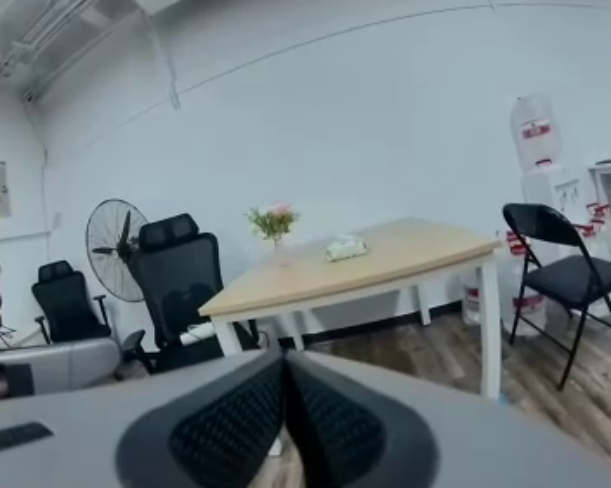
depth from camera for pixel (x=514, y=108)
Approximately 135.4 cm.
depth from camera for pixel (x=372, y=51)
Approximately 150.2 cm.
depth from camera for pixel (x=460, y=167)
Approximately 155.3 cm.
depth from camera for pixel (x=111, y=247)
Approximately 162.9 cm.
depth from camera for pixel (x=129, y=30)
Approximately 164.6 cm.
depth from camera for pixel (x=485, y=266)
Approximately 72.4 cm.
